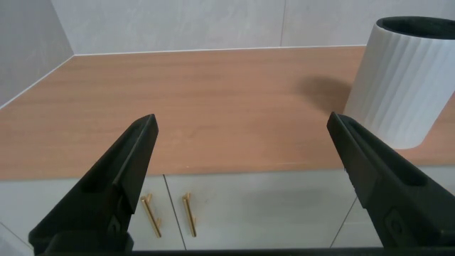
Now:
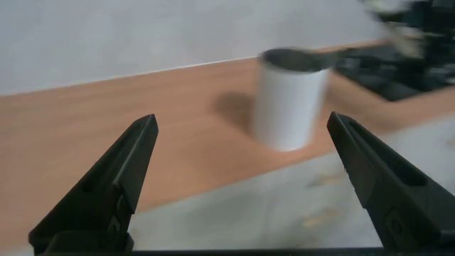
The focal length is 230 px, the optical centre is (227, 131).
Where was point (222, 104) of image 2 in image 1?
[309, 87]
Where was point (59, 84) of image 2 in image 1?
[154, 50]
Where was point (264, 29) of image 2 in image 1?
[372, 15]
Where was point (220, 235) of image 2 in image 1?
[278, 231]
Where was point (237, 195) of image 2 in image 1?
[311, 186]
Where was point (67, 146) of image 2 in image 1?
[148, 99]
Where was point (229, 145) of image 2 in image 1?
[312, 127]
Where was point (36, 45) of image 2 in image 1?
[143, 11]
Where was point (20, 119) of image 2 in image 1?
[118, 72]
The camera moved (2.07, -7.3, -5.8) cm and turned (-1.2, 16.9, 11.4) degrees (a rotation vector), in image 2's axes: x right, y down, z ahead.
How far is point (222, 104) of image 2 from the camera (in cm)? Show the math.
In image 1: (309, 87)
Lens distortion: small
Corrected for the turn = (309, 87) rotated by (1.2, -16.9, -11.4) degrees = (228, 76)
Disparity in y = 76 − 104 = -28 px
Pixels from centre = 76 − 131 = -55 px
Depth = (focal length × move down − pixels from centre × move ahead) ÷ disparity = (230 × (-7.3) − (-55) × (-5.8)) ÷ (-28) = (-1679 − 319) ÷ (-28) = -1998 ÷ (-28) = 71.4 cm
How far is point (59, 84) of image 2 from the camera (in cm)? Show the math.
In image 1: (154, 50)
Lens distortion: small
Corrected for the turn = (154, 50) rotated by (1.2, -16.9, -11.4) degrees = (49, 57)
Disparity in y = 57 − 84 = -27 px
Pixels from centre = 57 − 131 = -74 px
Depth = (focal length × move down − pixels from centre × move ahead) ÷ disparity = (230 × (-7.3) − (-74) × (-5.8)) ÷ (-27) = (-1679 − 429.2) ÷ (-27) = -2108.2 ÷ (-27) = 78.1 cm
